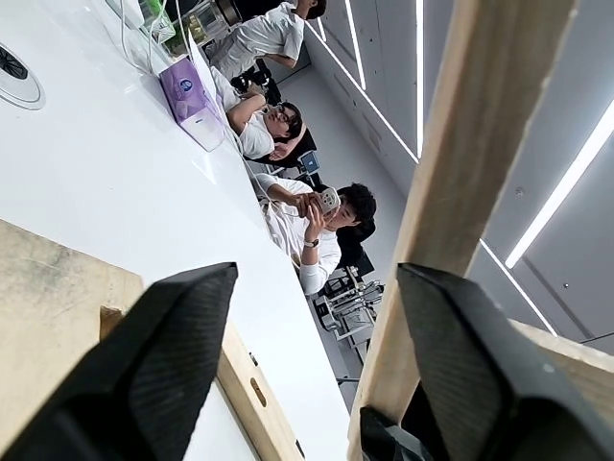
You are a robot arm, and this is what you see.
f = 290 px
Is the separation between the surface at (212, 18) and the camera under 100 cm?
yes
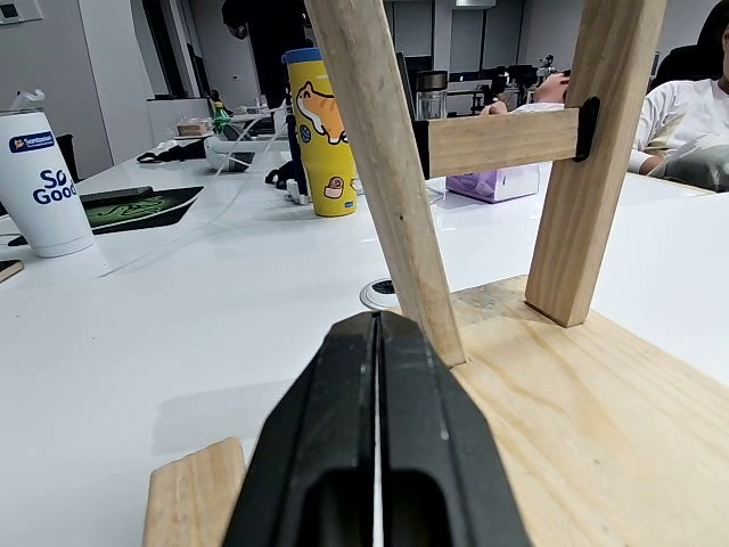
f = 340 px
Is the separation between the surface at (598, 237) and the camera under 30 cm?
yes
